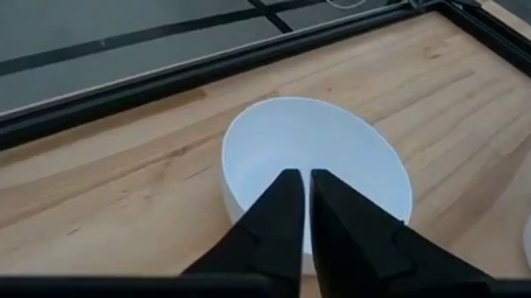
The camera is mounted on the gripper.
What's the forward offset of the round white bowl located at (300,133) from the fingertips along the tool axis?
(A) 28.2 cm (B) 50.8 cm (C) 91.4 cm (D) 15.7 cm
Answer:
(A)
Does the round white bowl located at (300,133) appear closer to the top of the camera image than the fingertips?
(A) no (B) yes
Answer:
(B)
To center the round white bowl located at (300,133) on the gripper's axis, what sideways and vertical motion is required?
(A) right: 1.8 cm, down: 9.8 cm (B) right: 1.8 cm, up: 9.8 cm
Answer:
(A)
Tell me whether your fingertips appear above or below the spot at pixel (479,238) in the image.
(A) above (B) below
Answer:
(A)
